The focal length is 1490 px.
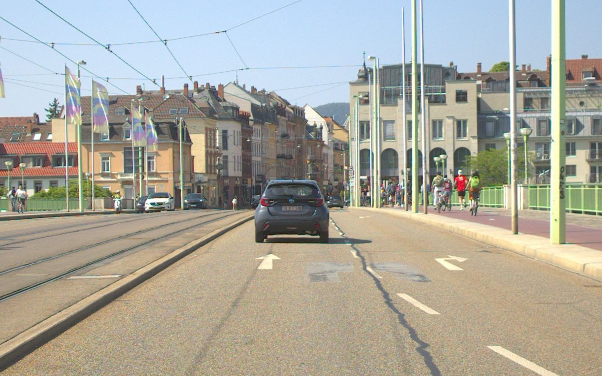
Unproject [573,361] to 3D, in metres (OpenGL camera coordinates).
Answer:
(2.27, -1.43, -12.45)

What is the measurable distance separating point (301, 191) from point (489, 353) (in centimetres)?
2124

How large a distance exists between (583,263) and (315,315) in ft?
28.7

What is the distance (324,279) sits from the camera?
21.9m

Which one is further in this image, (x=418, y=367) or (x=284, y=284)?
(x=284, y=284)

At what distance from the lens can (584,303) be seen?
18.1m

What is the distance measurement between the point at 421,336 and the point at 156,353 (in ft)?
9.66

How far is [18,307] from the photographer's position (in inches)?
643

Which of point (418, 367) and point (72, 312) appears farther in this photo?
point (72, 312)

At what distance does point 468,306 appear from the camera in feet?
57.6

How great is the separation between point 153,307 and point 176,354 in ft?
14.9

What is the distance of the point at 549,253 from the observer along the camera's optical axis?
2728 centimetres

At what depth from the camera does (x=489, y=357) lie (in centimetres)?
1262

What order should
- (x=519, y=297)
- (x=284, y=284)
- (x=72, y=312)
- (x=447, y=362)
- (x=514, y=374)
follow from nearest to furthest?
(x=514, y=374), (x=447, y=362), (x=72, y=312), (x=519, y=297), (x=284, y=284)

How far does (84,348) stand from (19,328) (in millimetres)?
1149

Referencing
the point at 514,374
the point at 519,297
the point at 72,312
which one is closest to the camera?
the point at 514,374

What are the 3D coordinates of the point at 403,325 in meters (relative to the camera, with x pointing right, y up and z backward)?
(1.06, -1.41, -15.43)

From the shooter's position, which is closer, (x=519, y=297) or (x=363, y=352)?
(x=363, y=352)

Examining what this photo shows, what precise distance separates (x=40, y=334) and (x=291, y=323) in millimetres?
3001

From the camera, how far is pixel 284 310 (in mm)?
16804

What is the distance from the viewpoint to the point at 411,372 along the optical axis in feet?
38.5

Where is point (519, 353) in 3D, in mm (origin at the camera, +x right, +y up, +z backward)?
(1886, -1423, -12927)

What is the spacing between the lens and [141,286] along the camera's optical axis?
1962cm
